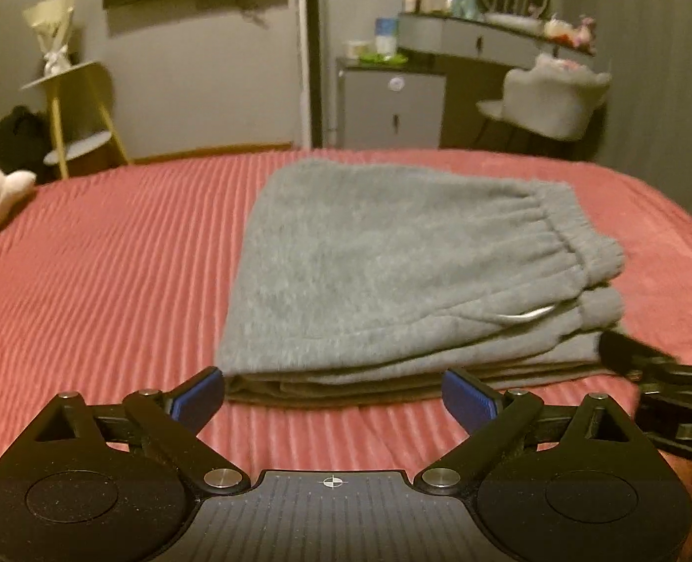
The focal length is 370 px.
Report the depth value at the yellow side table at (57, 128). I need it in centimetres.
Close to 111.1 cm.
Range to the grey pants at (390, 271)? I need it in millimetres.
Depth: 284 mm.
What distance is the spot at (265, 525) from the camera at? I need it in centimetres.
4.9 cm from the camera.
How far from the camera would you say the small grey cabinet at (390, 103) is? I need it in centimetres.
It's 127.0 cm away.
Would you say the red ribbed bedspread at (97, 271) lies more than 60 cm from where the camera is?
no
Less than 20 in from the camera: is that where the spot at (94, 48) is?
no
